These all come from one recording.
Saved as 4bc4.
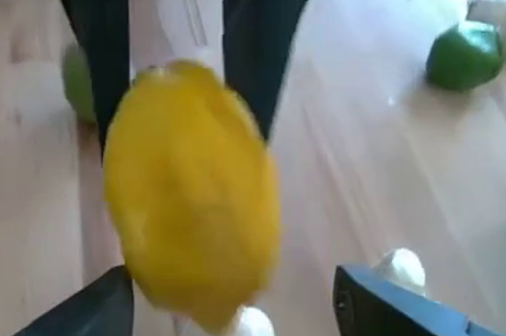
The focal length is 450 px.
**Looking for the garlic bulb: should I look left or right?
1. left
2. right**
2. right

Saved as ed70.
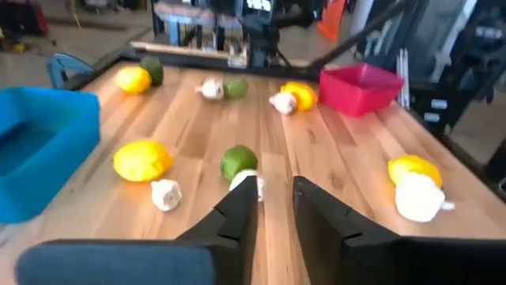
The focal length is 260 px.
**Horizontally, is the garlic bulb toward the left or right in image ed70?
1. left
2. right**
1. left

